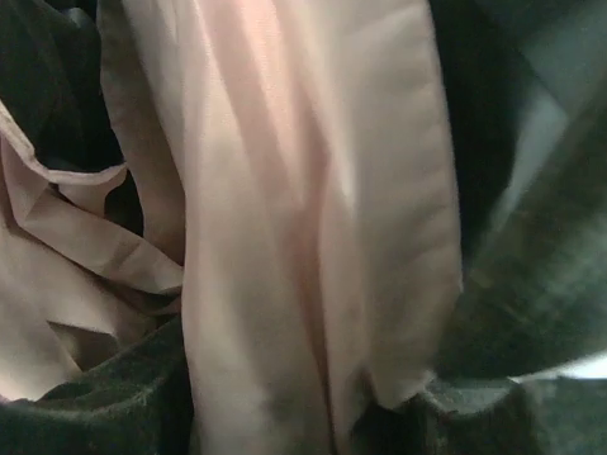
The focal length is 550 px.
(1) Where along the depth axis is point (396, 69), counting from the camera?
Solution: ~7.1 cm.
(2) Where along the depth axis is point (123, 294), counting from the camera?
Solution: ~13.7 cm.
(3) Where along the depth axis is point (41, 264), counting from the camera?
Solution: ~12.6 cm.
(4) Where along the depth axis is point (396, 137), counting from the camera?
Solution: ~7.3 cm.
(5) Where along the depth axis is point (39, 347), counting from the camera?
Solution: ~12.0 cm.
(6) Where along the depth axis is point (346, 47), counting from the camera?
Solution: ~7.1 cm.
